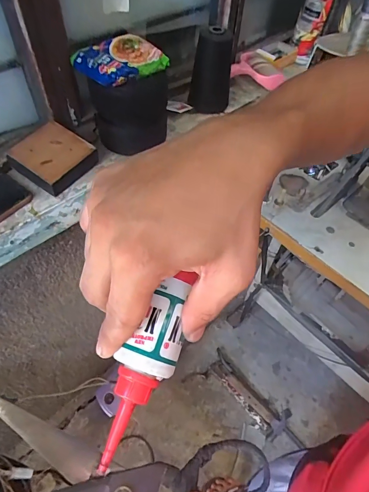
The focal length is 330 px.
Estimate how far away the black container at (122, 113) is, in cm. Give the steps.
Edges: (130, 80), (130, 155)
Real size ≈ 13.1 cm
Size in the image = 155 − 80 = 75 px
Distance from the camera = focal length × real size / size in the image = 330 × 13.1 / 75 = 57.6 cm
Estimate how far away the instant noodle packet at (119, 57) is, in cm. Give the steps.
Edges: (80, 72), (157, 47)
Real size ≈ 12.9 cm
Size in the image = √((157 − 80)² + (72 − 47)²) = 81 px
Distance from the camera = focal length × real size / size in the image = 330 × 12.9 / 81 = 52.6 cm
